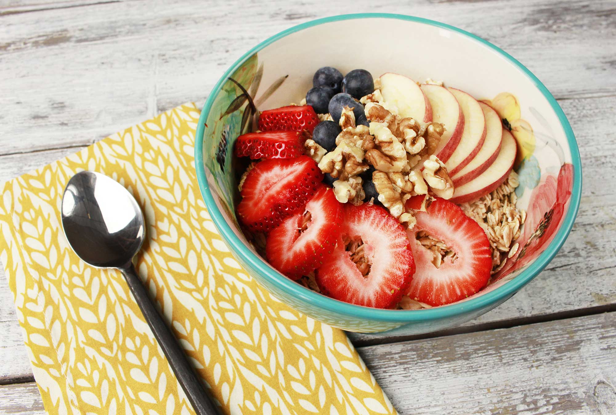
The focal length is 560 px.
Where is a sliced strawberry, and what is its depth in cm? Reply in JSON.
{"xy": [456, 241], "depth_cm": 22.2}
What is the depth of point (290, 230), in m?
0.22
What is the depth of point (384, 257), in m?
0.21
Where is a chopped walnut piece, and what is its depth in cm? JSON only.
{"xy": [385, 149], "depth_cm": 22.7}
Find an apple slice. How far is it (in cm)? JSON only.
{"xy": [467, 133], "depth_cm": 24.7}
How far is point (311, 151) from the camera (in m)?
0.23
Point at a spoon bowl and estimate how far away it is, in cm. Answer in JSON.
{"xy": [101, 220], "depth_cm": 25.9}
